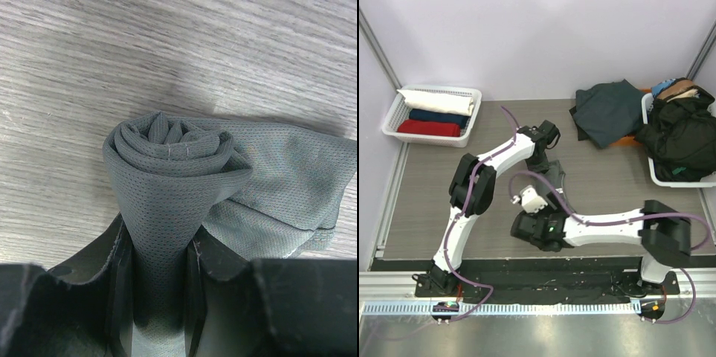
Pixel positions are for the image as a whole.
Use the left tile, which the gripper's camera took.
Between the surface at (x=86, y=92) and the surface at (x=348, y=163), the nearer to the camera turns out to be the surface at (x=86, y=92).
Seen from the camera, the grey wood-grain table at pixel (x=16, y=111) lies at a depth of 0.121 metres.
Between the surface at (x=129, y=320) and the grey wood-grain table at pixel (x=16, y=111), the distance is 0.097 metres.
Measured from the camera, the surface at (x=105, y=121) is 0.128 metres away.
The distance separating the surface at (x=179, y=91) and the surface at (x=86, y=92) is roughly 0.039 metres.
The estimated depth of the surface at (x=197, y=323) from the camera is 0.077 metres.
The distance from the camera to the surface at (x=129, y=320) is 0.106 metres.
